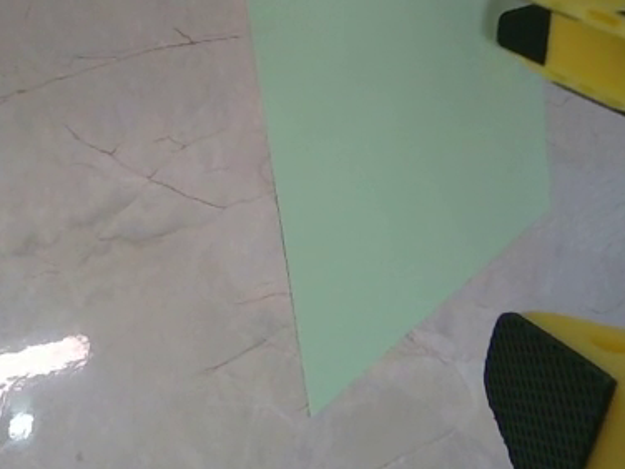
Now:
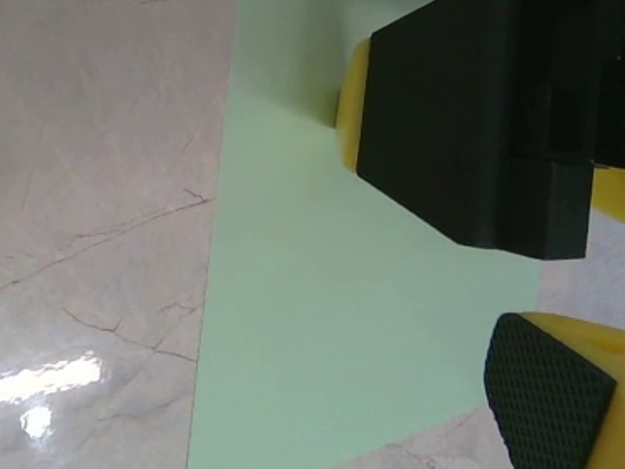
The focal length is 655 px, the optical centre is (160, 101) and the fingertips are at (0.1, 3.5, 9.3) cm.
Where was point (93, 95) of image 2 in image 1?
out of view
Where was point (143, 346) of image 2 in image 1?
[139, 174]
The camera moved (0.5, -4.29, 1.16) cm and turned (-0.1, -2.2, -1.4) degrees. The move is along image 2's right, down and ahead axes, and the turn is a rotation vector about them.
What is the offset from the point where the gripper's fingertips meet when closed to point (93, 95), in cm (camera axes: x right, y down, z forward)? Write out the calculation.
Same point in image 1: out of view, so can't triangulate
Depth by eye ~ 15.0 cm
Right of the camera = (x - centre x) * depth / focal length = (93 - 160) * 15.0 / 655 = -1.5 cm
Down from the camera = (y - centre y) * depth / focal length = (95 - 101) * 15.0 / 655 = -0.1 cm
Offset = (right, down, depth) - fingertips = (-1.5, -0.1, 15.0) - (0.1, 3.5, 9.3) = (-1.6, -3.6, 5.7) cm
Between the fingers? no
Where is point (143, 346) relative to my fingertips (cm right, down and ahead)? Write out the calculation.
Same point in image 1: (139, 174)
Lens distortion: small
Without the rotation = (139, 174) rotated by (0.1, 2.2, 1.4) degrees = (162, 173)
Disparity in y = 173 - 346 = -173 px
Pixels from centre = 173 - 101 = 72 px
Depth = (focal length * move down - pixels from centre * move ahead) / disparity = (655 * (-4.29) - 72 * 1.16) / (-173) = (-2809.95 - 83.52) / (-173) = -2893.47 / (-173) = 16.7 cm
Right of the camera = (x - centre x) * depth / focal length = (143 - 160) * 16.7 / 655 = -0.4 cm
Down from the camera = (y - centre y) * depth / focal length = (346 - 101) * 16.7 / 655 = 6.2 cm
Offset = (right, down, depth) - fingertips = (-0.4, 6.2, 16.7) - (0.1, 3.5, 9.3) = (-0.5, 2.7, 7.4) cm
Between the fingers? no
